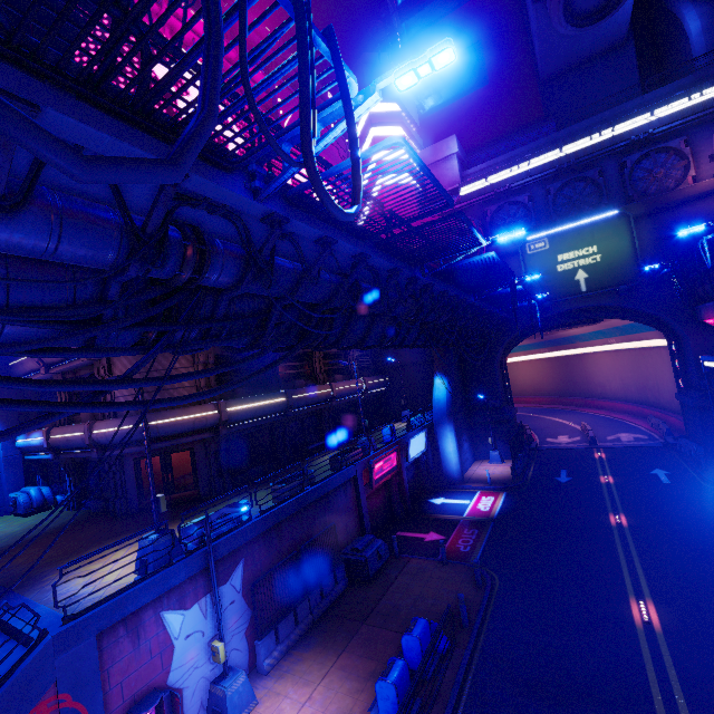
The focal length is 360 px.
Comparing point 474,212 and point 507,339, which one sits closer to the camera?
point 507,339

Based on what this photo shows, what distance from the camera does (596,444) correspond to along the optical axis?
32.0m

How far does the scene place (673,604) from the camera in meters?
12.2

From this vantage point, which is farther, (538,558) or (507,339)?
(507,339)

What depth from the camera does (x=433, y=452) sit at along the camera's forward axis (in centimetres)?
2914

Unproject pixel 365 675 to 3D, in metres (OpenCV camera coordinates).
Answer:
(0.26, 9.86, 11.05)

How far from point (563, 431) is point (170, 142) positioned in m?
44.1

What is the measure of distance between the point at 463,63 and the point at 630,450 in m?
44.5

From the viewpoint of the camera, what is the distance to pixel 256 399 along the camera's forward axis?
20.5 meters

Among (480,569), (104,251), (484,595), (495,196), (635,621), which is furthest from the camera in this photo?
(495,196)

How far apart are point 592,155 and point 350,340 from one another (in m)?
29.5

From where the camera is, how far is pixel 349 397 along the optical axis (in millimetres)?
29594

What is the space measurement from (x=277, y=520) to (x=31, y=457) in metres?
18.2

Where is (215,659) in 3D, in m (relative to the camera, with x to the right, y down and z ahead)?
(-4.09, 8.78, 10.34)

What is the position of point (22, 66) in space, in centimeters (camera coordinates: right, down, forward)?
(-303, -264, 324)

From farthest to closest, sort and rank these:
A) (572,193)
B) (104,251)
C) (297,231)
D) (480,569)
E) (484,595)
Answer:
(572,193)
(480,569)
(484,595)
(297,231)
(104,251)

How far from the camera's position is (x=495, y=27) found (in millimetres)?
39281

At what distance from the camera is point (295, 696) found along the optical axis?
10695mm

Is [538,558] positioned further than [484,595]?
Yes

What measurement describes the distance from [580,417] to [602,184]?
91.3 ft

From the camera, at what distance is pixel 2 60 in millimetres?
3119

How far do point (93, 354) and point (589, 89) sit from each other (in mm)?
49329

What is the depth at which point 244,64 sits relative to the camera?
2.47 meters
